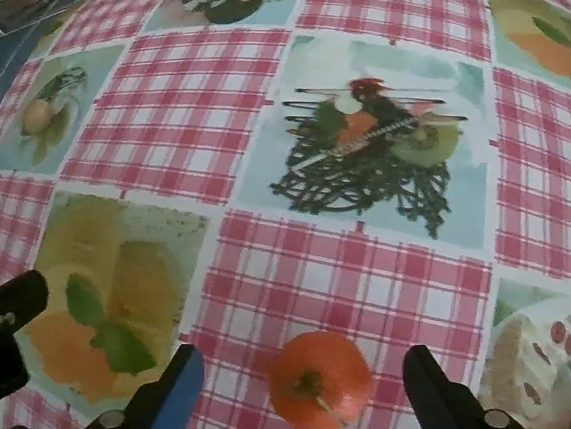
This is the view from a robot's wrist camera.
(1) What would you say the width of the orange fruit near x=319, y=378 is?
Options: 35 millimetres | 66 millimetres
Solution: 35 millimetres
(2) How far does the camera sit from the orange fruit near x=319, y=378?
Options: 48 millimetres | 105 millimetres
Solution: 105 millimetres
